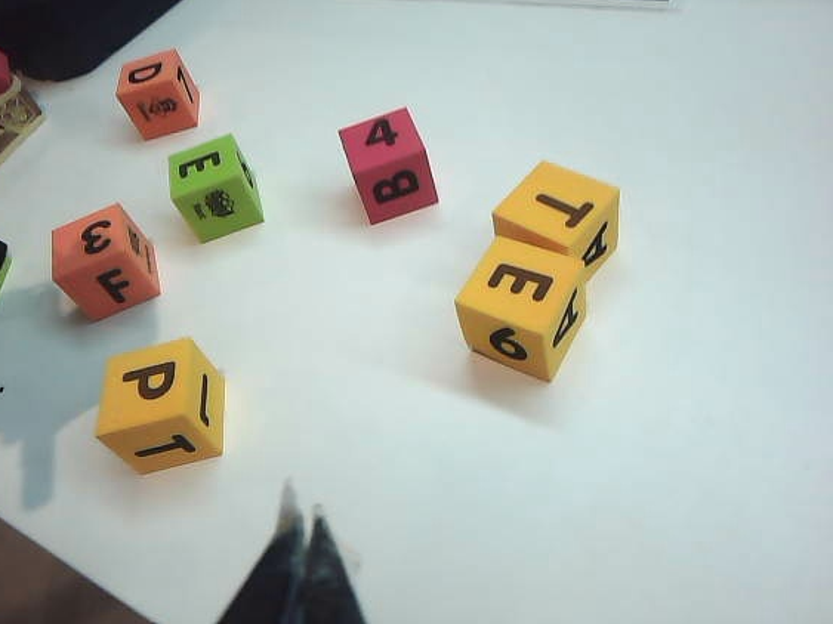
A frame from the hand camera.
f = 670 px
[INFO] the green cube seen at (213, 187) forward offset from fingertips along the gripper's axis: 36.4 centimeters
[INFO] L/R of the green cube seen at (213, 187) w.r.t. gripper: left
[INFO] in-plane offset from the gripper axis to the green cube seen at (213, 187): left 10.6 centimeters, then down 11.6 centimeters
